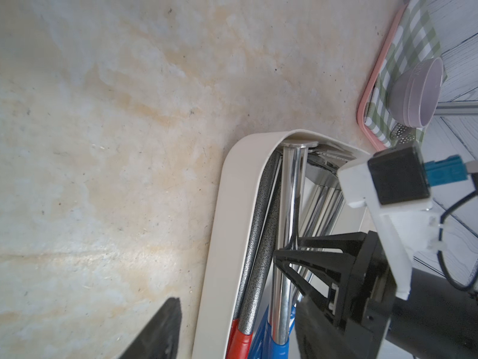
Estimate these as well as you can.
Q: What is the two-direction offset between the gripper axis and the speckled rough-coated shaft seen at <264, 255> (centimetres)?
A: Right 3.7 centimeters and down 7.0 centimeters.
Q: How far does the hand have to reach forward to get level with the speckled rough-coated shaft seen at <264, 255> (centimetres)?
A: 9.9 centimeters.
